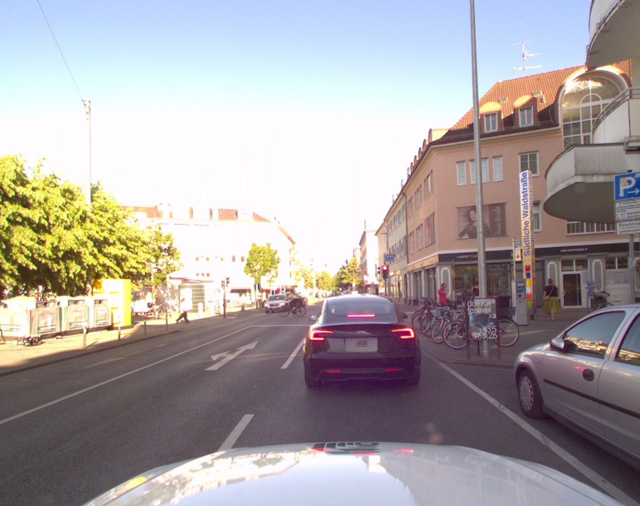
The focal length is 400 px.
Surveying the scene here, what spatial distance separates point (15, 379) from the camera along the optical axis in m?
8.88

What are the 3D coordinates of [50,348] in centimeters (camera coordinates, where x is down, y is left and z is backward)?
(312, 879, -1348)

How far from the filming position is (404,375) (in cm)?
569

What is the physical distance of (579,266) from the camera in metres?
24.0

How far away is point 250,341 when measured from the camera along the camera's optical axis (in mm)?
12794

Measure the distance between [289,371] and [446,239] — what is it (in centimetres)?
2159

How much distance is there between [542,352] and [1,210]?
1737 centimetres

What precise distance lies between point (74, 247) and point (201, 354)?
31.8 ft

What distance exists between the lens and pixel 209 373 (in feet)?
25.5

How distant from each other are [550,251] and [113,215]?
24808 mm

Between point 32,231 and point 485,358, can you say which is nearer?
point 485,358

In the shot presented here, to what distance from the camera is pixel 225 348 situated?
11.4m

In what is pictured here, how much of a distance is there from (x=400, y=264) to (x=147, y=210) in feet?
191

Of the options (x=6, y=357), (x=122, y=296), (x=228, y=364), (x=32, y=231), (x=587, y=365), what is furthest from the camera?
(x=122, y=296)

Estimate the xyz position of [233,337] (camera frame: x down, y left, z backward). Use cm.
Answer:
(305, 311, -1460)

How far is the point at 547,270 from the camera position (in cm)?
2427

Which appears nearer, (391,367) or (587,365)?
(587,365)

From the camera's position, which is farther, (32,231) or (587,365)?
(32,231)

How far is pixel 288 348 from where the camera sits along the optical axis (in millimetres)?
10857

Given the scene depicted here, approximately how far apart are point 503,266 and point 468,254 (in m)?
5.36

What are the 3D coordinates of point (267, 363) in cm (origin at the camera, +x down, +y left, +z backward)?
(237, 111, -860)

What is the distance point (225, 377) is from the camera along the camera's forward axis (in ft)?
23.9

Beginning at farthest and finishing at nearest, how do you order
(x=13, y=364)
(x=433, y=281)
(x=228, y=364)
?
(x=433, y=281) → (x=13, y=364) → (x=228, y=364)
